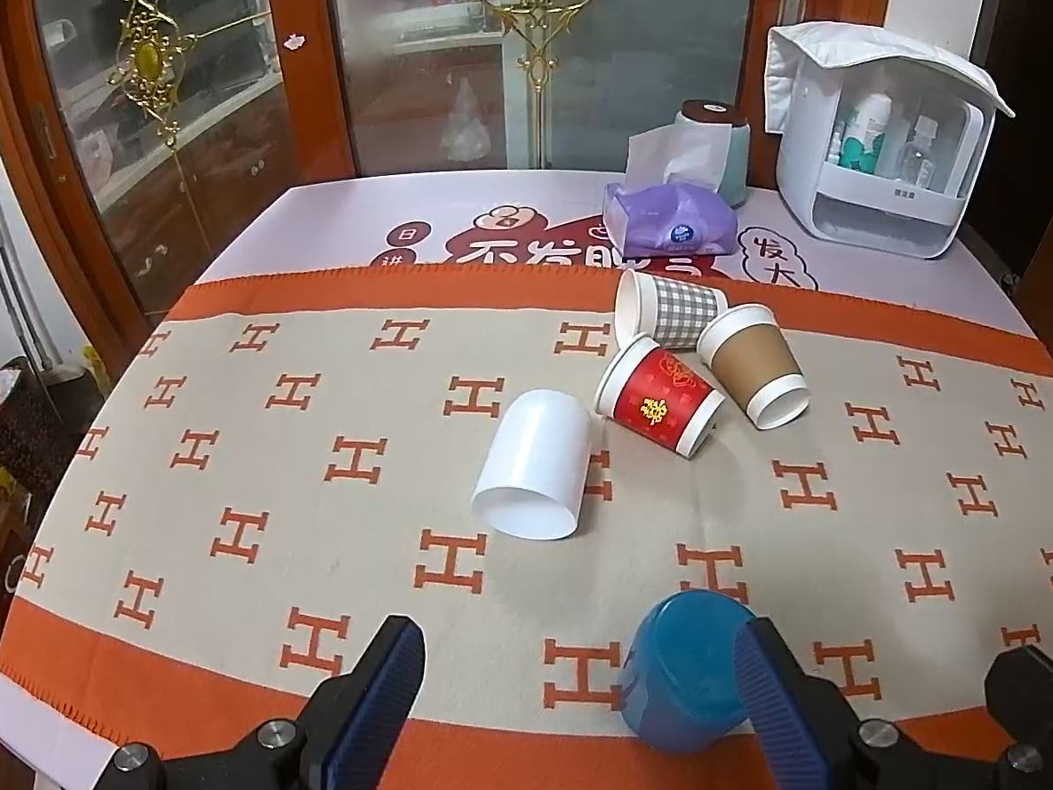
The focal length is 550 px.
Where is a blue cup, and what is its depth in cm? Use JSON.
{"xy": [676, 676], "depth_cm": 23.0}
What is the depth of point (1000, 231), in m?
2.297
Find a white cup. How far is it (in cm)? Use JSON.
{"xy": [529, 491], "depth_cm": 34.0}
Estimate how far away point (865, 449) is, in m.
0.443
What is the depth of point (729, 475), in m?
0.423
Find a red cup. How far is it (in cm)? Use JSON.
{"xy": [647, 391], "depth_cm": 39.5}
